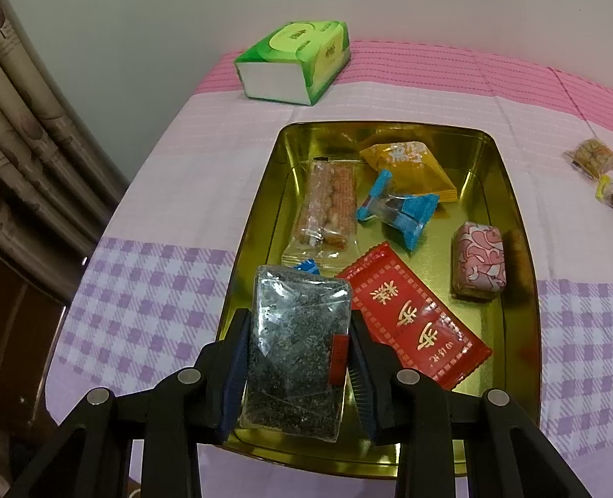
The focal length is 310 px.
is point column 211, row 73 nearer to camera compared to the gold tin near column 514, row 219
Return JSON. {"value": false}
What depth would a depth sensor at the camera report for point column 393, row 447, in centimeters? Return JSON. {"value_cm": 15.3}
What's the depth to point column 255, row 124, in centimeters? Return JSON. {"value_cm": 32.6}
